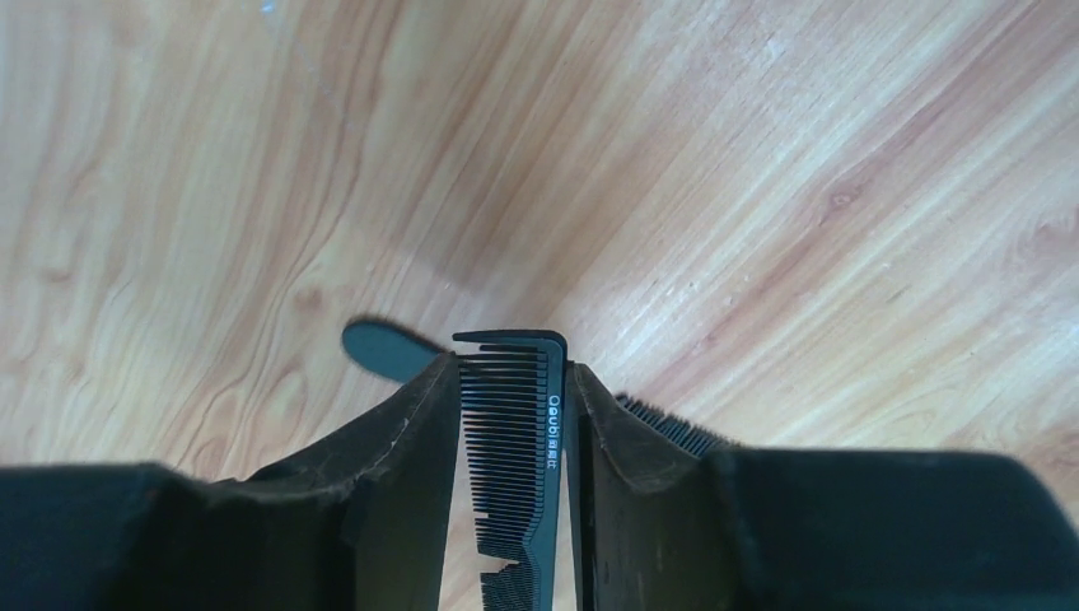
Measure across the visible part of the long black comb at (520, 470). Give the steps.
Real size ≈ 2.7 cm
Edge pixels: (470, 470), (559, 470)
Size in the image = 559 - 470 = 89 px
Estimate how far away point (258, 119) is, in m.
0.145
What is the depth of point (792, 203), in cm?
14.8
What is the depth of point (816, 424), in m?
0.188
